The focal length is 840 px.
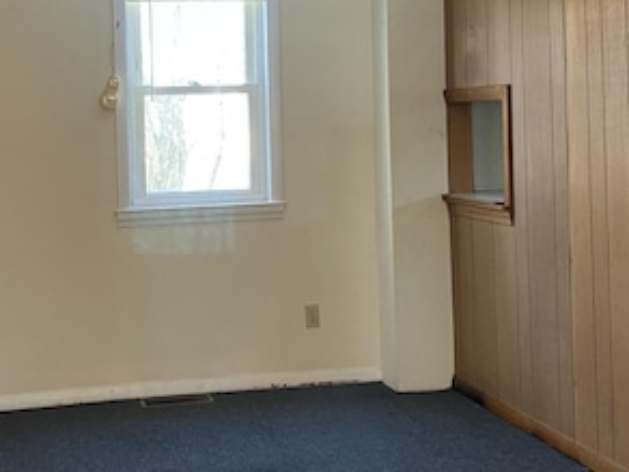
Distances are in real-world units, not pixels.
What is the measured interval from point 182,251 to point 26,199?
0.79m

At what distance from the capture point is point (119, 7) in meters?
3.80

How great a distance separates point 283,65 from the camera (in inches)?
162

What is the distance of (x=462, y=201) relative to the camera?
407 cm

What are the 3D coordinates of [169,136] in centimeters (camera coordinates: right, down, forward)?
(-71, -48, 403)

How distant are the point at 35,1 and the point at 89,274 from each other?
1320mm

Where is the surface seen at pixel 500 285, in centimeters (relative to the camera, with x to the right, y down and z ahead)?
(80, 20, 389)

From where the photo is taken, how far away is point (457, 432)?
3778 millimetres

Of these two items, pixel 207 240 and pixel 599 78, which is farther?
pixel 207 240

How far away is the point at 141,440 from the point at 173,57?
178 cm

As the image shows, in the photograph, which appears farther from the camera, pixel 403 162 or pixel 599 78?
pixel 403 162

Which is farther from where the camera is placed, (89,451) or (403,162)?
(403,162)

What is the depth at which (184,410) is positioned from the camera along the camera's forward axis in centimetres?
392

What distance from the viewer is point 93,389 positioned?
13.1ft

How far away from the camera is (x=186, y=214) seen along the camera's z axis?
4044 millimetres

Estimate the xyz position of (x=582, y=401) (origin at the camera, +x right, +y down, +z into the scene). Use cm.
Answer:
(99, 61, 346)

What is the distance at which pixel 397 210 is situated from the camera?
4167mm

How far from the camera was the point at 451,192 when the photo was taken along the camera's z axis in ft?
13.8

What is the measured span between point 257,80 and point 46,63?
105 cm

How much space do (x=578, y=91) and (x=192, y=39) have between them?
5.83ft

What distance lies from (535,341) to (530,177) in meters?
0.68
